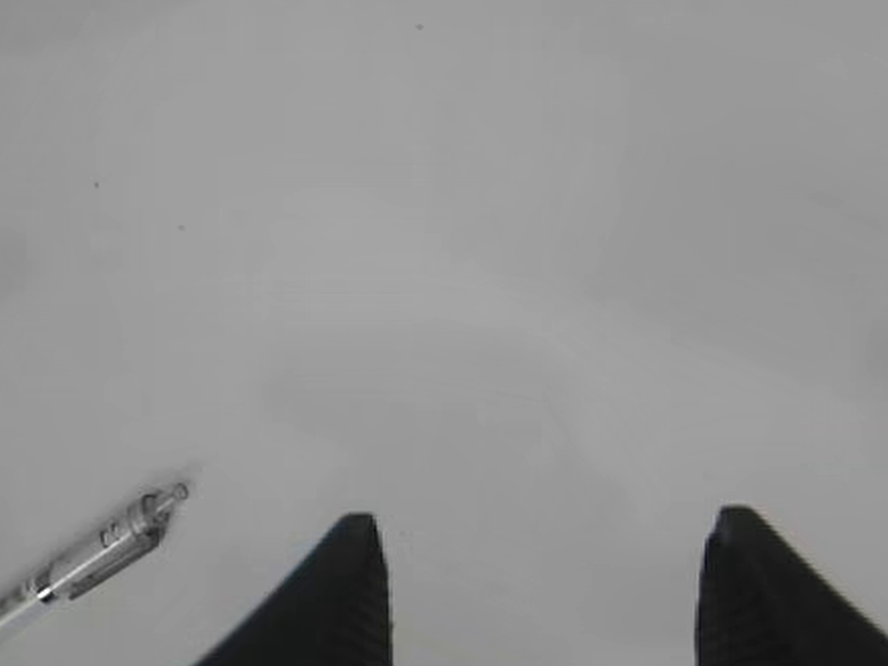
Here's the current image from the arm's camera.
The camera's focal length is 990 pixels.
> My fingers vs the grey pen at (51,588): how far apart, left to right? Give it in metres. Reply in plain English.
Relative to the jaws, the side-to-side position of the grey pen at (51,588) is 0.157 m left.
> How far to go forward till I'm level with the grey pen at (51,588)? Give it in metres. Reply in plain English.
Depth-wise, along the approach, the grey pen at (51,588) lies in front of the fingers by 0.169 m.
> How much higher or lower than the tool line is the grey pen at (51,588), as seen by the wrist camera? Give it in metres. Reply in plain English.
The end-effector-frame vertical offset from the gripper line to the grey pen at (51,588) comes out to 0.139 m down.
